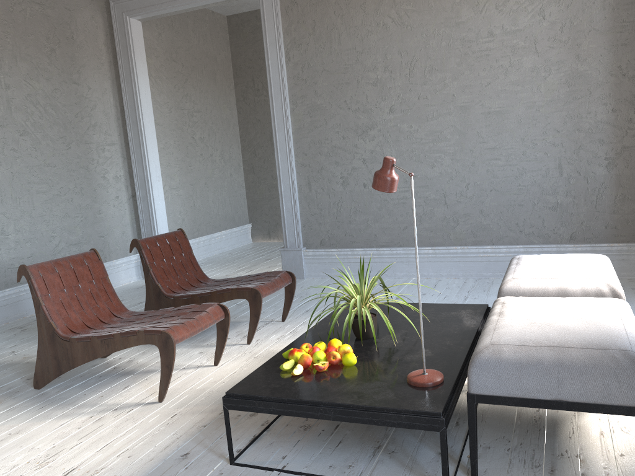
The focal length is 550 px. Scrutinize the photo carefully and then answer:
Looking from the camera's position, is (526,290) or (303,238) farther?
(303,238)

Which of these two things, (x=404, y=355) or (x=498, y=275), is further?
(x=498, y=275)

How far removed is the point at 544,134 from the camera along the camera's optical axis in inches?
175

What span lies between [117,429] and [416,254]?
1614 mm

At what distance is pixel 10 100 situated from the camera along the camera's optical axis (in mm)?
4745

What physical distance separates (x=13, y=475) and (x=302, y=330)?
190cm

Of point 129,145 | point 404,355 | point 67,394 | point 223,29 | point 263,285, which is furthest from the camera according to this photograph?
point 223,29

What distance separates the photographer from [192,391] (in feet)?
9.42

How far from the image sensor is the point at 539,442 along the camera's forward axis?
210 cm

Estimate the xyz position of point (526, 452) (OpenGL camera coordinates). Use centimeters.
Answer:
(69, -80, -204)

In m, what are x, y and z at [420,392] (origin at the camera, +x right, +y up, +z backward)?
(0.28, -0.55, -1.95)

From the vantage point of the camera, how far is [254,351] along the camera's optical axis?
11.2 feet

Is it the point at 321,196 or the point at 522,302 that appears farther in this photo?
the point at 321,196

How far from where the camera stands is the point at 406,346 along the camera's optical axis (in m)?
2.43

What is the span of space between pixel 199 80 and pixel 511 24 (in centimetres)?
433

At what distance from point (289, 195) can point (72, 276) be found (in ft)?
8.14

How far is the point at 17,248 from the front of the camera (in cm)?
477

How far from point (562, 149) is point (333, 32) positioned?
87.8 inches

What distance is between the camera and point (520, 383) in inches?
70.1

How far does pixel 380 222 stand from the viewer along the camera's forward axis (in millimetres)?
5067

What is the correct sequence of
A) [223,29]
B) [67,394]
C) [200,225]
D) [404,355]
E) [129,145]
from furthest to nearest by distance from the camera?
[223,29]
[200,225]
[129,145]
[67,394]
[404,355]

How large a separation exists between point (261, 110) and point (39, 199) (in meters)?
3.67

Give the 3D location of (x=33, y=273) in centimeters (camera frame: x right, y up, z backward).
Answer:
(-167, -19, -298)
